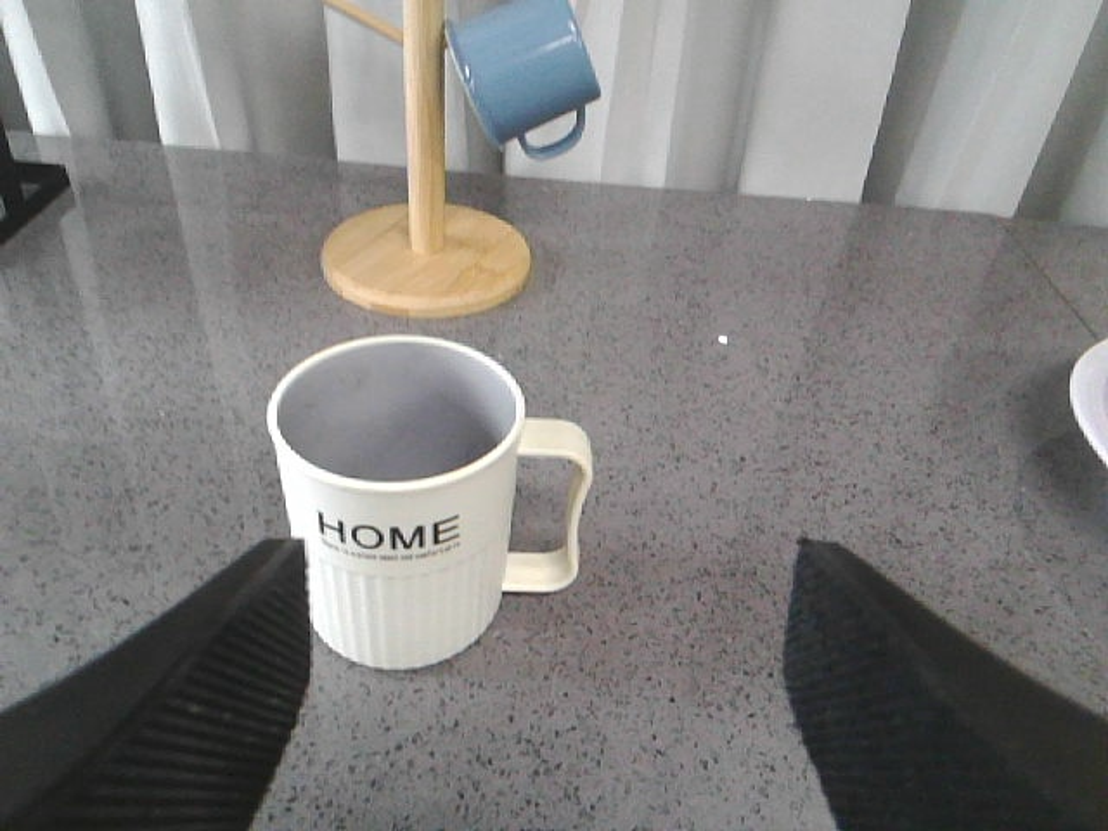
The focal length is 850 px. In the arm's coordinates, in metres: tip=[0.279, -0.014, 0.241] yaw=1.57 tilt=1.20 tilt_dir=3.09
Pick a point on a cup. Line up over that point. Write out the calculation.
Cup: pixel (399, 431)
Going straight down, the gripper lands: below the picture
Gap right in the picture: about -0.048 m
Gap up in the picture: about 0.176 m
Picture right, in the arm's axes = (cos(yaw), sin(yaw)) = (cos(1.57), sin(1.57)) = (0.001, 1.000)
Picture up, in the arm's axes = (-sin(yaw), cos(yaw)) = (-1.000, 0.001)
Move = gap right * picture right + gap up * picture up = -0.048 * (0.001, 1.000) + 0.176 * (-1.000, 0.001) = (-0.176, -0.048) m
New position = tip + move = (0.279, -0.014) + (-0.176, -0.048) = (0.103, -0.062) m
Length of the move = sqrt((-0.176)^2 + (-0.048)^2) = 0.182 m
Lined up already (within 0.02 m)? 0.182 >= 0.02, so no
